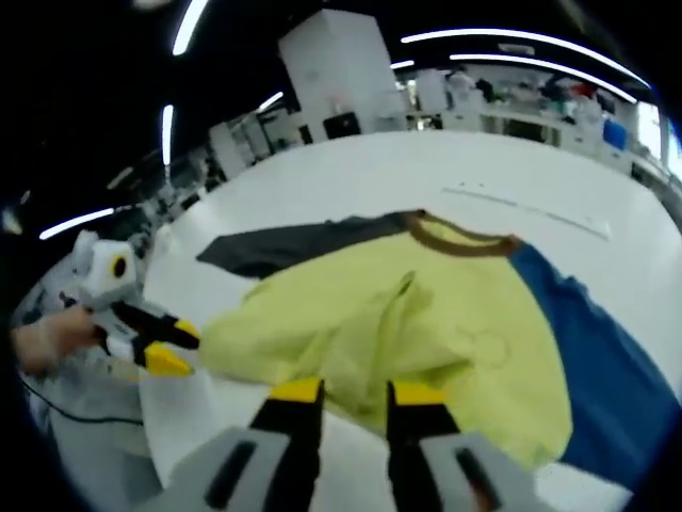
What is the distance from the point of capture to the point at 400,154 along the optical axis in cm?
56.6

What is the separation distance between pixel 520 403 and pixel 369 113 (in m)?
2.880

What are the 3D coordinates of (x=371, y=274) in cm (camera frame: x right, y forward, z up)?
(2.0, 22.6, 0.1)

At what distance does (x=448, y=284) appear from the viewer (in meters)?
0.188

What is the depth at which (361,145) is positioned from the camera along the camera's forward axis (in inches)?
31.68

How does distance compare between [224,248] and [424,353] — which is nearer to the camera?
[424,353]

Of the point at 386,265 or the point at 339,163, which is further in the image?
the point at 339,163

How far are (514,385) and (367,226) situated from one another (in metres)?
0.250

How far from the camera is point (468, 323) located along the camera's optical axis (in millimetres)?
155

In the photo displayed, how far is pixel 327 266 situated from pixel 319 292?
4.1 cm

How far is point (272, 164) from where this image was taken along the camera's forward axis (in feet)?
3.702

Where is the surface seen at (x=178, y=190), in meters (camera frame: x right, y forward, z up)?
(-4.127, 3.848, 2.042)

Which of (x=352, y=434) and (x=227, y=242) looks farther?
(x=227, y=242)

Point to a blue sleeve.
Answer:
[597,351]

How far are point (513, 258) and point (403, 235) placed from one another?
0.132 meters

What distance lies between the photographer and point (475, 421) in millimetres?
102

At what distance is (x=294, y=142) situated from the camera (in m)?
4.572

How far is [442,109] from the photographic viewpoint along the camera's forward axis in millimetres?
1619
